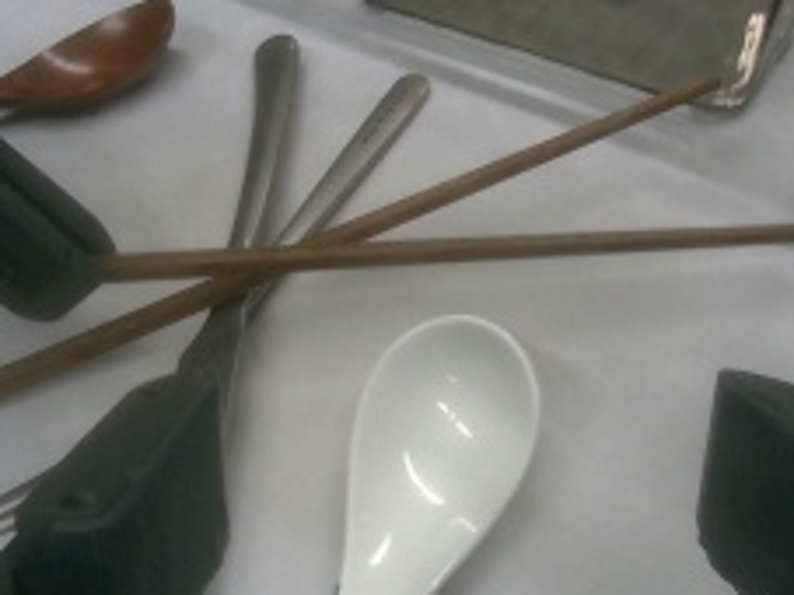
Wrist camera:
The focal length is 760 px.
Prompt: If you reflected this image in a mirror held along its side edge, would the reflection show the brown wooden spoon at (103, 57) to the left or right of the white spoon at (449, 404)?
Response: right

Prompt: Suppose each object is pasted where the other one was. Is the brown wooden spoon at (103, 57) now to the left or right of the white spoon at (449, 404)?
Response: right

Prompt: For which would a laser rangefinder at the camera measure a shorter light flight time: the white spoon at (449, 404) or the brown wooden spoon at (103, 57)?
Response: the white spoon

